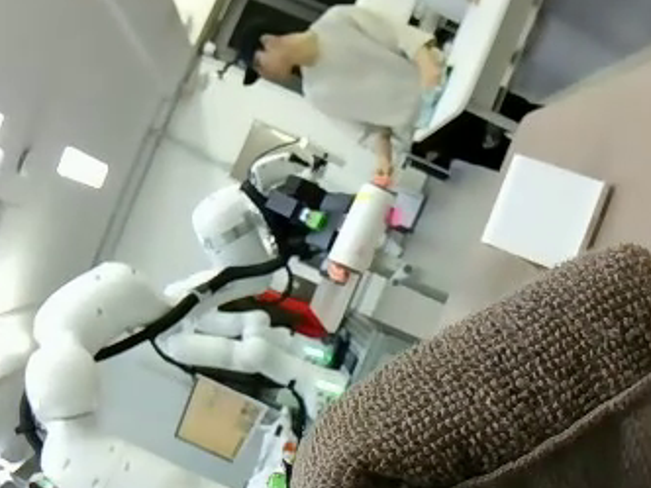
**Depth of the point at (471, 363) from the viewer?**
122 mm

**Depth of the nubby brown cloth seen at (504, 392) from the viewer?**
119 mm

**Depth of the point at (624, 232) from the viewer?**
781 mm

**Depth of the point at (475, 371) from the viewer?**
121 mm

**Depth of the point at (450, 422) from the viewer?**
118 mm

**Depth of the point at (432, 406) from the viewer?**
119 mm

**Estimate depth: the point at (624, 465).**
123 mm

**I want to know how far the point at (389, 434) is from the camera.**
118 mm

